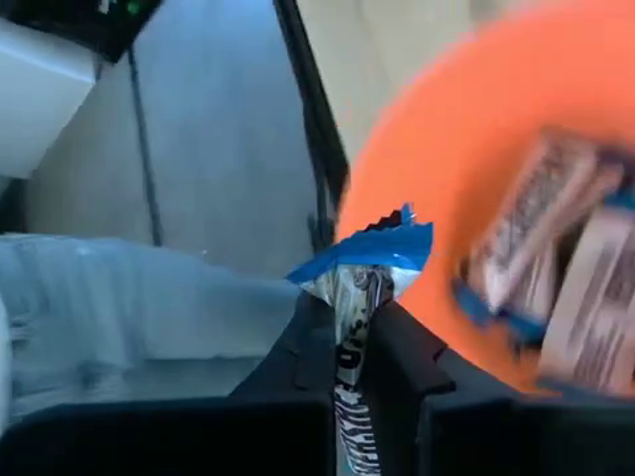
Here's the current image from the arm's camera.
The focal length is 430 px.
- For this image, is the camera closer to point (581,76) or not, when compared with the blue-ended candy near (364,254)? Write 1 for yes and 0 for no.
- 0
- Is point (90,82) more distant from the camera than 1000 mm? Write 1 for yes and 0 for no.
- 1
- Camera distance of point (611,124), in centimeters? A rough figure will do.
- ~15 cm
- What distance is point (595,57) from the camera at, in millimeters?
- ~134 mm
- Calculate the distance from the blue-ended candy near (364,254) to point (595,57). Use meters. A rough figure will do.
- ~0.11 m
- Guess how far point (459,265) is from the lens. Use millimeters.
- ~196 mm
